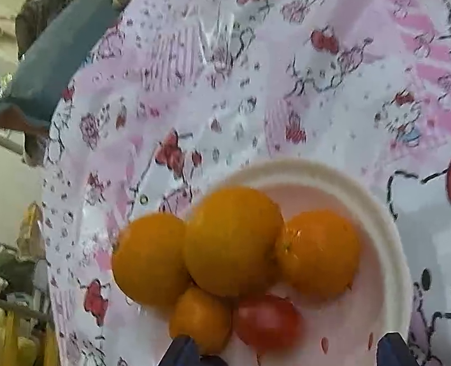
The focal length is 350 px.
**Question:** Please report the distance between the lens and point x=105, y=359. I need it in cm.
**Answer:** Somewhere near 26.7 centimetres.

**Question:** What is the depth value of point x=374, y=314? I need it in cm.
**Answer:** Looks like 13.9 centimetres.

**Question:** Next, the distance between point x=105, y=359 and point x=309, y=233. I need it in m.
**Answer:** approx 0.227 metres

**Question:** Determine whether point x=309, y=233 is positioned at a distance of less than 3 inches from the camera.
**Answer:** nope

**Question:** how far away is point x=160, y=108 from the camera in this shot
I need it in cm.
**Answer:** I'd estimate 41.0 centimetres.

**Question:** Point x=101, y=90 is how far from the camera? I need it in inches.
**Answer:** It's about 18.5 inches away.

